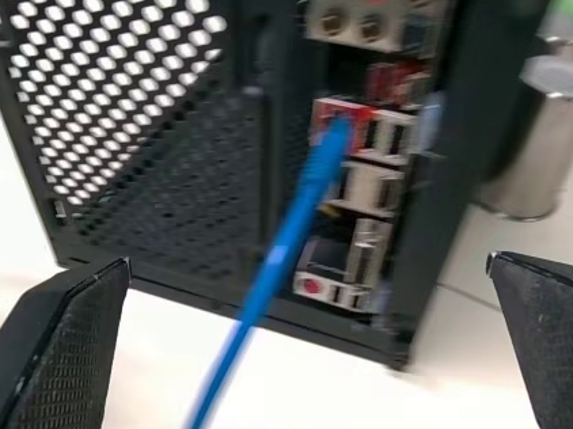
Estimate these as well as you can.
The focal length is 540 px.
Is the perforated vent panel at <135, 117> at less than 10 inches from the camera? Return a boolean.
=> True
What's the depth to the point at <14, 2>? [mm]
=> 177 millimeters.
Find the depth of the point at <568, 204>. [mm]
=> 346 millimeters.
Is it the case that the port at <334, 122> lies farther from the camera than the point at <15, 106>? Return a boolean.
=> False
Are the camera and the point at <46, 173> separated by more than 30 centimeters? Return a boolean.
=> False
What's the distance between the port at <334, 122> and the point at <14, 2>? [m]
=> 0.12 meters.
